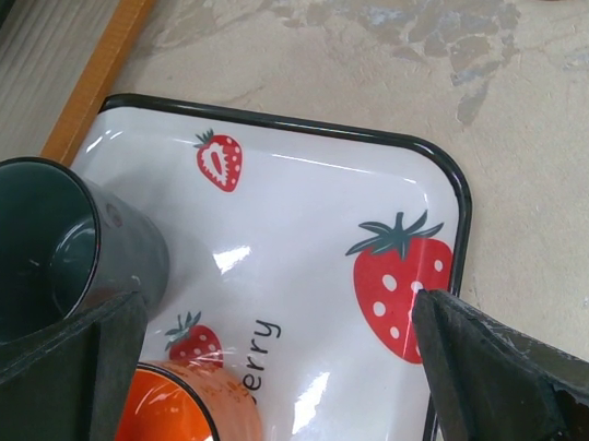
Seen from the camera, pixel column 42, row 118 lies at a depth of 327 mm.
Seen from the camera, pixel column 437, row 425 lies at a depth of 244 mm.
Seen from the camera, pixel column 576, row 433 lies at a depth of 65 mm.
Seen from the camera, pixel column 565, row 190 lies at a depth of 274 mm.
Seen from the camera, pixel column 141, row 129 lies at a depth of 316 mm.
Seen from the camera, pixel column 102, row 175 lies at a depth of 317 mm.
